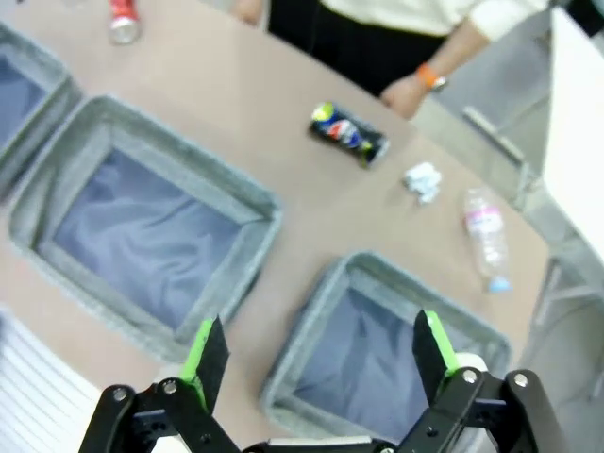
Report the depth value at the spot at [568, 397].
156.4 cm
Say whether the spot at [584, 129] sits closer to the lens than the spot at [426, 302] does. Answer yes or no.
no
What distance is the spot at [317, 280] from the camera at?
45.2 cm
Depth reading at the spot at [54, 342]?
35.5 cm
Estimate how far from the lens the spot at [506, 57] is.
150.4 cm
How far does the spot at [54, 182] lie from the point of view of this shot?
36.5 cm
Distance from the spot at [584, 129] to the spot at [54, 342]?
132.0 cm
